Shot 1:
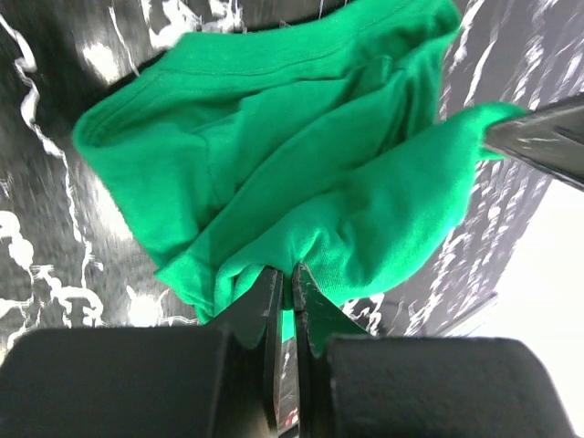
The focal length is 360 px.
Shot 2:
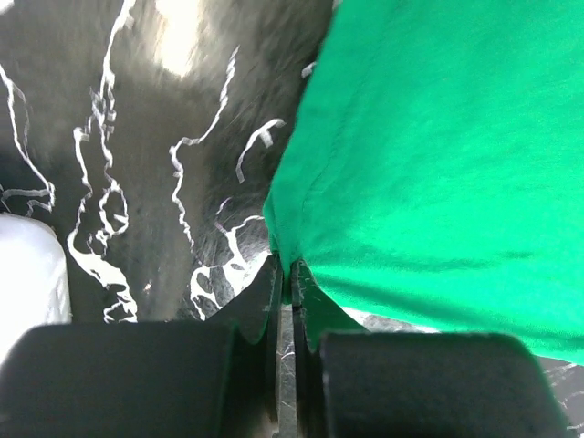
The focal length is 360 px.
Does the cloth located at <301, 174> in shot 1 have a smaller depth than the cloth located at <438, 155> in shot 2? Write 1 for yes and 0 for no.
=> 0
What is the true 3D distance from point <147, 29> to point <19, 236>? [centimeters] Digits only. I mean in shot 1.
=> 10.7
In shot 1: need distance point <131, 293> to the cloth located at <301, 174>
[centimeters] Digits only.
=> 12.1
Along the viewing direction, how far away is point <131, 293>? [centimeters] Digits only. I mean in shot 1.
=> 20.8
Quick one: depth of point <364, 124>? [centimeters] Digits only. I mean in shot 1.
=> 21.4
